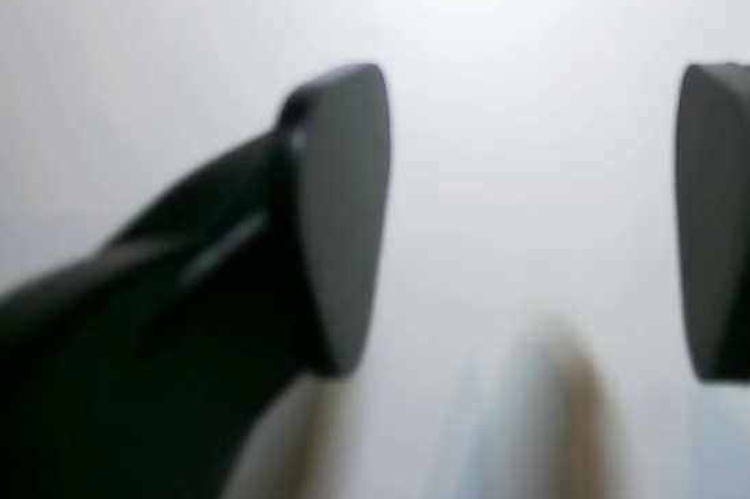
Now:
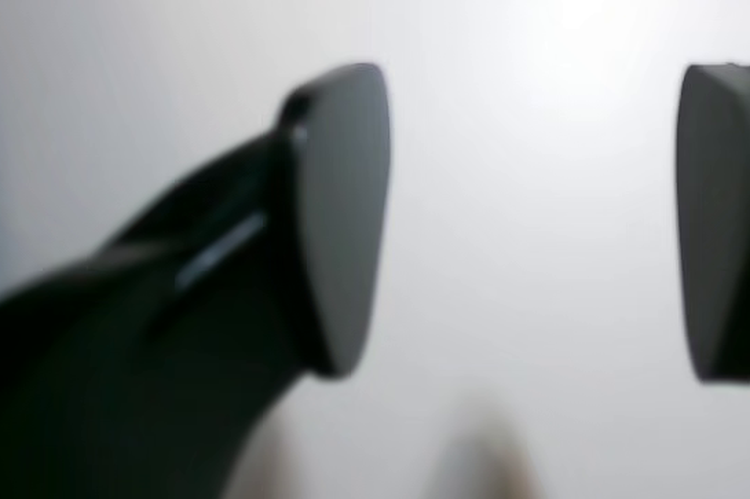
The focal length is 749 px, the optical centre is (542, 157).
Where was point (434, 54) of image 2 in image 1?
out of view
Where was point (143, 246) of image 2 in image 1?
on the gripper
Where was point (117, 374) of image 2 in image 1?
on the gripper
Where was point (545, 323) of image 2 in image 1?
hidden
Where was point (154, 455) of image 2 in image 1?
on the gripper
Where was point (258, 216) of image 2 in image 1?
on the gripper
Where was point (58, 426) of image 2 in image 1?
on the gripper
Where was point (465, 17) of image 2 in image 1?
out of view
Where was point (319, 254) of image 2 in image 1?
on the gripper
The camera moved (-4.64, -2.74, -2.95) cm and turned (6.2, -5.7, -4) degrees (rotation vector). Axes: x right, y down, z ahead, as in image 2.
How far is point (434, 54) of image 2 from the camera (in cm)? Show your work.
Same point in image 1: out of view, so can't triangulate
Depth ≈ 22.1 cm
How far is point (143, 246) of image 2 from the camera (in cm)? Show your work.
Same point in image 1: it moves with the camera, so can't triangulate
Depth ≈ 7.1 cm
